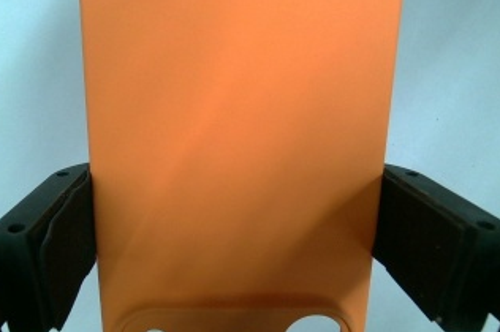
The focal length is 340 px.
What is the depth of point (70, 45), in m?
0.148
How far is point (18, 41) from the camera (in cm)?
14.6
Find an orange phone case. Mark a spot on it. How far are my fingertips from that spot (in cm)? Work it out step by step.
Where the fingertips would meet: pixel (242, 189), depth ~ 11.2 cm
Orange phone case: pixel (238, 79), depth ~ 7.6 cm
Ahead = object depth - fingertip depth = 7.6 - 11.2 = -3.6 cm
Right of the fingertips ~ -0.4 cm
Down from the fingertips ~ -2.5 cm
Distance = sqrt(ahead**2 + right**2 + down**2) = sqrt((-3.6)**2 + (-0.4)**2 + (-2.5)**2) = 4.4 cm
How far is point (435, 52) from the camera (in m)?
0.159
